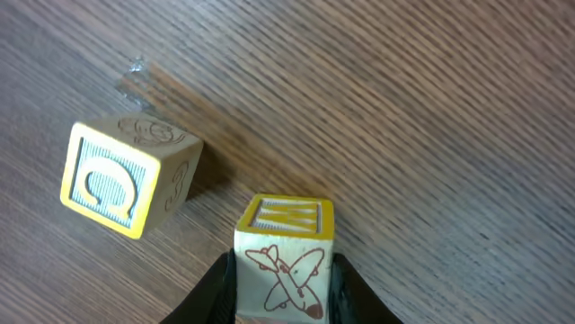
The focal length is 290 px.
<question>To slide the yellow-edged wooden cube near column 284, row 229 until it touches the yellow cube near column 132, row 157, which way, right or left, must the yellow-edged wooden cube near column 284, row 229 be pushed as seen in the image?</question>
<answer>left</answer>
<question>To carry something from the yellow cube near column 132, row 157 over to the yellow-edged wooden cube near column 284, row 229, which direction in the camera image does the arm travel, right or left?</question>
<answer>right</answer>
